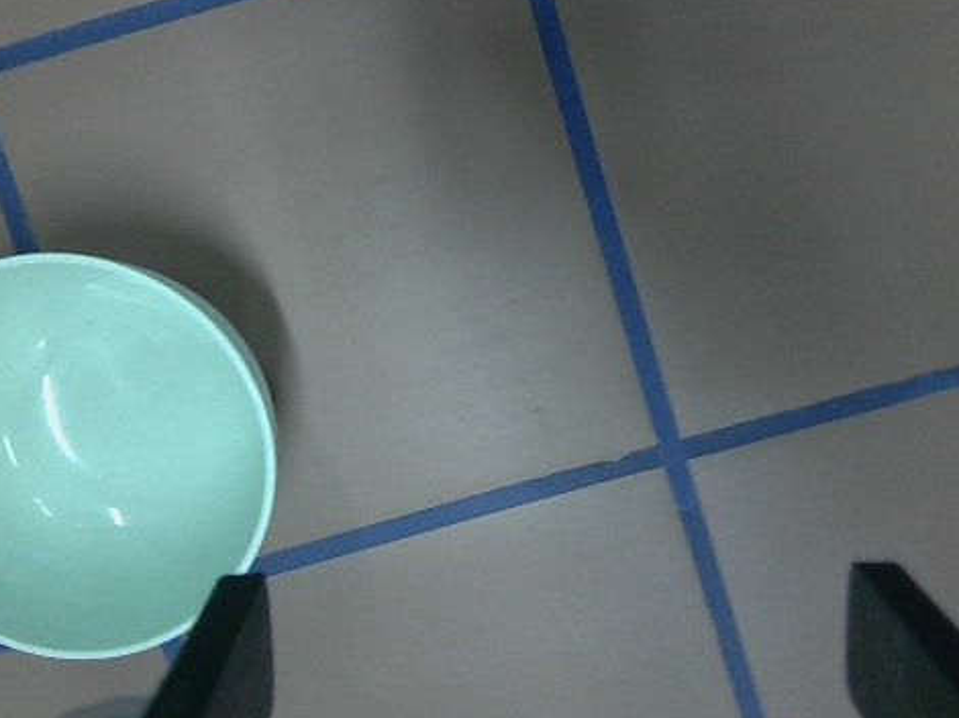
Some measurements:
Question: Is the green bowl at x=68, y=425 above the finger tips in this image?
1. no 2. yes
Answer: 2

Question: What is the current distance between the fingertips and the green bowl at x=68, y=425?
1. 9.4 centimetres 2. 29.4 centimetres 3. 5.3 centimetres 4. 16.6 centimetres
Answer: 2

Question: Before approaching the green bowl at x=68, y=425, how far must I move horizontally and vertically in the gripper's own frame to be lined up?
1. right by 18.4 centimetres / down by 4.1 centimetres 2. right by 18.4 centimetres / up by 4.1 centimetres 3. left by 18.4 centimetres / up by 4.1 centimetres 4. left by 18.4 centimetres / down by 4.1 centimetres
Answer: 4

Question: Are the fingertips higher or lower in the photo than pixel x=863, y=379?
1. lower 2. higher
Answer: 1

